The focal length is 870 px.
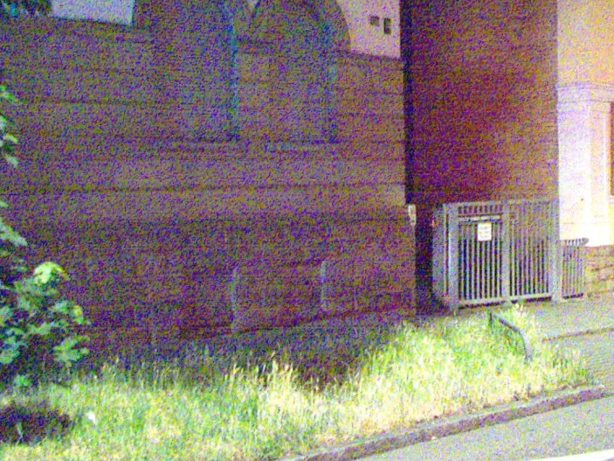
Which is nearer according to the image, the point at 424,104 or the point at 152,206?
the point at 152,206

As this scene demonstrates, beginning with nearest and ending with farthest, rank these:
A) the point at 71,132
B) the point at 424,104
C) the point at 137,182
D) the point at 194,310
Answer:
1. the point at 71,132
2. the point at 137,182
3. the point at 194,310
4. the point at 424,104

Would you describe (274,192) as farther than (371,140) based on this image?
No

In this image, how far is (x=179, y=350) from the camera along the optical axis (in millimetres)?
8657

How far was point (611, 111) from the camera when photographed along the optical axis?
15141 millimetres

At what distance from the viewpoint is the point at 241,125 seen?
966cm

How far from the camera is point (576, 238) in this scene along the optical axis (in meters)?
14.9

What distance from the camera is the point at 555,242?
14.2 m

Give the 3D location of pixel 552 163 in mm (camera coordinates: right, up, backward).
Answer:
(4310, 1144, -15468)

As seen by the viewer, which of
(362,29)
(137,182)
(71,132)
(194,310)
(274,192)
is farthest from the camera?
(362,29)

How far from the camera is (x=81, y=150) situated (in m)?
8.34

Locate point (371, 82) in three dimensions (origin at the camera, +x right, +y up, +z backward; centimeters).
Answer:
(81, 182, -1107)

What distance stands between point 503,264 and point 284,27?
520 cm

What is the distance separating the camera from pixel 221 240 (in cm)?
942

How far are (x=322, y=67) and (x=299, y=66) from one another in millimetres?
414

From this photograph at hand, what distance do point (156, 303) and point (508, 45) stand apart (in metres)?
9.62

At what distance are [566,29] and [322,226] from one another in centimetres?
709

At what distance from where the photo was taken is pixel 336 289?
34.9ft

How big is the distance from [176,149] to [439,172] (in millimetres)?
9128

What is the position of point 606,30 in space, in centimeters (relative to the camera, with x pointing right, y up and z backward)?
(511, 330, -1501)

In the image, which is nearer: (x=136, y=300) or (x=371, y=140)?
(x=136, y=300)

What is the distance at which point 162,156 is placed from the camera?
353 inches

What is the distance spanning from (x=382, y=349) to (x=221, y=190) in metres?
2.90
